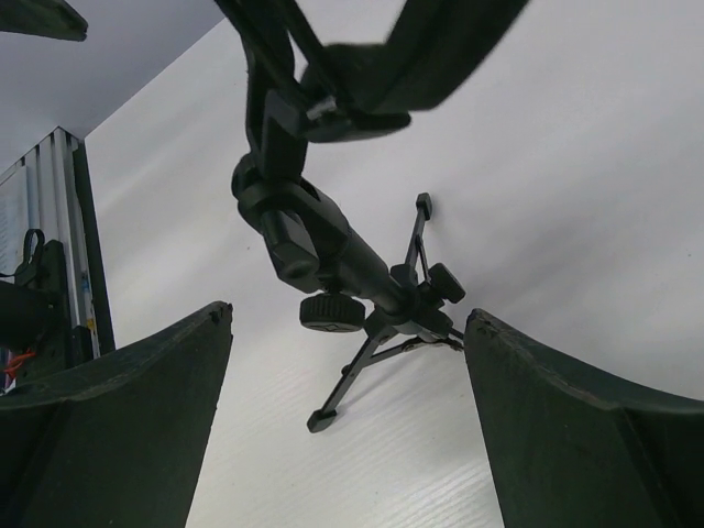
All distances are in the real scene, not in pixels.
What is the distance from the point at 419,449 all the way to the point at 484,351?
0.509ft

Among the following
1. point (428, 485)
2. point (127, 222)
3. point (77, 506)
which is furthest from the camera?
point (127, 222)

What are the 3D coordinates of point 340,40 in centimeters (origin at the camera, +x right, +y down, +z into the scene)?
(-1.3, -22.0, 42.2)

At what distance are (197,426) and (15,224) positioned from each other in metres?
0.593

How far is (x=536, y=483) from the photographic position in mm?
91

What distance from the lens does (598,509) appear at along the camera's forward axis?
71 millimetres

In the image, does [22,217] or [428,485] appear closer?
[428,485]

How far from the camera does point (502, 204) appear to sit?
0.952ft

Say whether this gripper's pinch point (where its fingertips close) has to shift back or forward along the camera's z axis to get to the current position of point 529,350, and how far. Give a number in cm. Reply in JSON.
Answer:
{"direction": "back", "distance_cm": 4.8}

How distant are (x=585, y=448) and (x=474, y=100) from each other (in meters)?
0.307

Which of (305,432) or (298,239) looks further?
(305,432)

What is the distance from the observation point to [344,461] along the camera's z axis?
0.272 m

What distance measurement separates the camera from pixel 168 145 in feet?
1.570

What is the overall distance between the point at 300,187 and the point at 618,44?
30.1 cm

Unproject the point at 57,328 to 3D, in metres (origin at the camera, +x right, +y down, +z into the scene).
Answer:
(-0.296, 0.065, 0.427)

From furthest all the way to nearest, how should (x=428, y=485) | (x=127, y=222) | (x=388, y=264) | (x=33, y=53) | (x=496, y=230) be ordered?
(x=33, y=53), (x=127, y=222), (x=388, y=264), (x=496, y=230), (x=428, y=485)

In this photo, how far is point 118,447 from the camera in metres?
0.080

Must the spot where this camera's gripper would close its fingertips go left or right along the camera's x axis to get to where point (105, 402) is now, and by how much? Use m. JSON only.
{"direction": "left", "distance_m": 0.041}

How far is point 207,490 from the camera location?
12.05 inches

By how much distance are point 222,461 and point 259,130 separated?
283 millimetres

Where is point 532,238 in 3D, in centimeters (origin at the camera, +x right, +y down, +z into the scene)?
(11.4, -1.6, 27.3)

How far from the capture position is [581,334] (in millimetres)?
242

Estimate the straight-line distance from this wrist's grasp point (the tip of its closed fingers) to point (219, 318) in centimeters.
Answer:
4.2

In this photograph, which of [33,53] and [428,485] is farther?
[33,53]

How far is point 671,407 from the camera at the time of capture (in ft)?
0.208

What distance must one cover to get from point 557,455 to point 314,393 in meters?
0.233

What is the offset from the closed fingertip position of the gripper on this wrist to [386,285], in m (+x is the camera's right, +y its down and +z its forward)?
(0.016, -0.009, 0.021)
